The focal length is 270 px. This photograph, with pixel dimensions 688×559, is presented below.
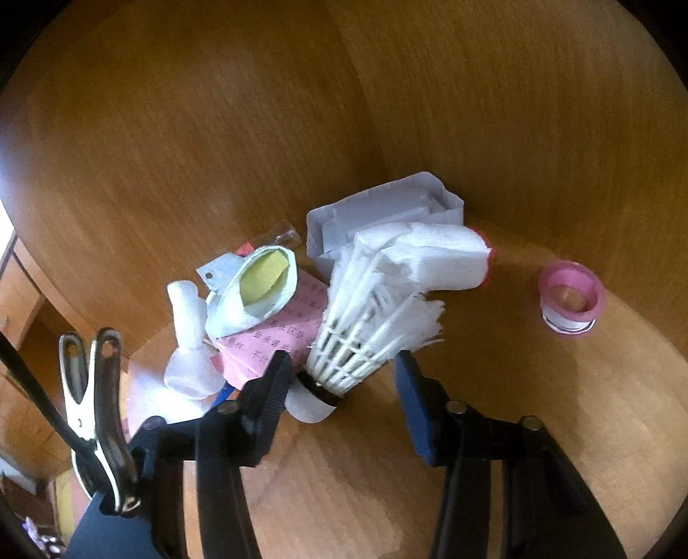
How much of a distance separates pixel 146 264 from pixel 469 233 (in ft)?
0.882

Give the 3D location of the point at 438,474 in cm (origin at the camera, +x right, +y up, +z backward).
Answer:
(4.0, -8.0, -8.9)

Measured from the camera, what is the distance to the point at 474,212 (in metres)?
0.197

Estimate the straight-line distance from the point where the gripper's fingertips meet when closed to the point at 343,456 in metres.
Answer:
0.048

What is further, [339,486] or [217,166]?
[217,166]

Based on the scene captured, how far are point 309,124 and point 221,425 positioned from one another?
0.242m

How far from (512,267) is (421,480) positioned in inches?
5.42

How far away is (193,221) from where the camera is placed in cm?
20.7

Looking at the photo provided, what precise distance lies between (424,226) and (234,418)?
135 mm

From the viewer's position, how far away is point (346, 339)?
0.113 m

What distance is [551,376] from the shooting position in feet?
0.313

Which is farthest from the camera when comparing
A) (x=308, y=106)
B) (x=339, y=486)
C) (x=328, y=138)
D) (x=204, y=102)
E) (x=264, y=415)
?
(x=328, y=138)

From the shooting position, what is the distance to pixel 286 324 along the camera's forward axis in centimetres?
14.2

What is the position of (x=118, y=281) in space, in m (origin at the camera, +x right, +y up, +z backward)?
(-0.224, 0.008, -0.192)

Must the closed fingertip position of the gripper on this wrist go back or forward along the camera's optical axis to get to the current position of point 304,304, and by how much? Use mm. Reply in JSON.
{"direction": "forward", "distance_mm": 23}

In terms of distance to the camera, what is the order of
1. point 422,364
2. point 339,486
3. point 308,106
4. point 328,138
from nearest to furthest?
1. point 339,486
2. point 422,364
3. point 308,106
4. point 328,138

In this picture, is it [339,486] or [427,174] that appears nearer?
[339,486]

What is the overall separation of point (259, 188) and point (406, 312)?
186mm

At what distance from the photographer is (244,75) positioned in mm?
158

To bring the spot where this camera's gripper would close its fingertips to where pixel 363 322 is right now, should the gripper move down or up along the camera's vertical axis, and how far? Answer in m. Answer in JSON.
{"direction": "up", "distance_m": 0.023}

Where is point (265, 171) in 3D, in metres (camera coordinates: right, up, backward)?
(-0.072, 0.107, -0.217)

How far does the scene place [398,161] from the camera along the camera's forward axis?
247 mm

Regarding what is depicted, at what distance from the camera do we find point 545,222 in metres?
0.136

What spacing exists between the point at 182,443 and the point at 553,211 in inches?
8.55

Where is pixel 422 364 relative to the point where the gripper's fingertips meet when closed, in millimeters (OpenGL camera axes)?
(39, -3, -1)

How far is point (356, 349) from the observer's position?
11.0cm

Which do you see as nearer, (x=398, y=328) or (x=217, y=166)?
(x=398, y=328)
